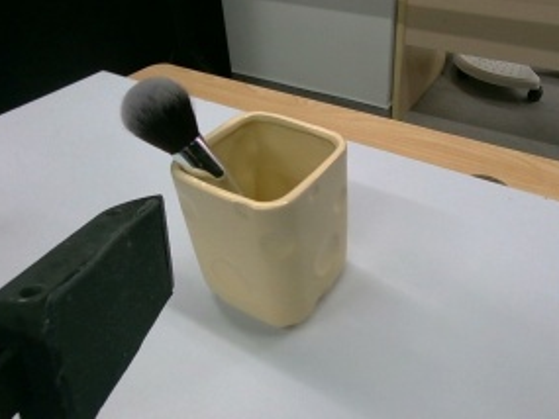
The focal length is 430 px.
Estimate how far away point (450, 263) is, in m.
0.31
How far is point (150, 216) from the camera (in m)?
0.08
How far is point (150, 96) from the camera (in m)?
0.21
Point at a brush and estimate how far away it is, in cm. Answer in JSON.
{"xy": [155, 106], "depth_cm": 20.6}
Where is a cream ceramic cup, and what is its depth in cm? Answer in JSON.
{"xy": [265, 228], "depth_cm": 21.1}
